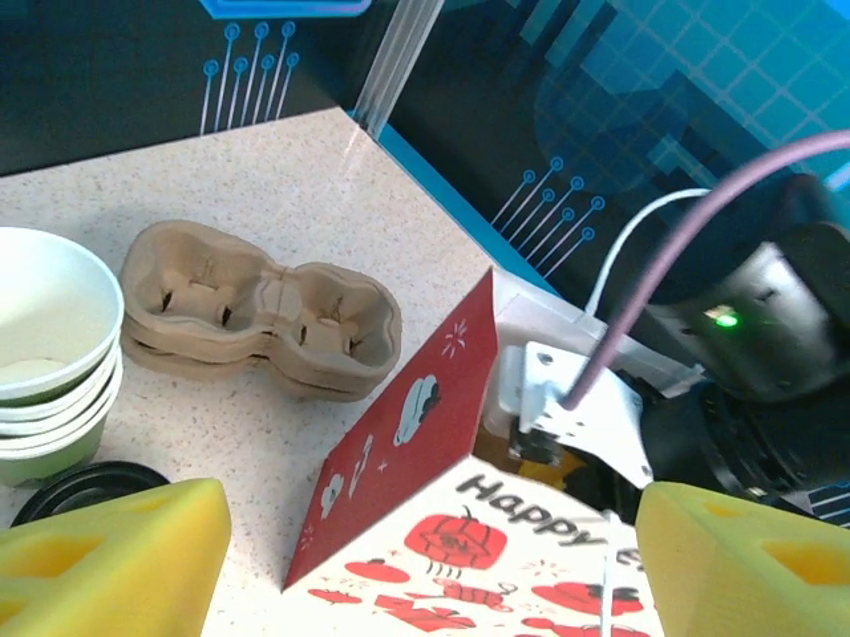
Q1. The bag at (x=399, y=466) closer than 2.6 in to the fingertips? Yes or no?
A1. No.

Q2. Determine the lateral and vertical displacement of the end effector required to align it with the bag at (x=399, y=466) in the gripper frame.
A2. Left 0.6 in, down 4.0 in.

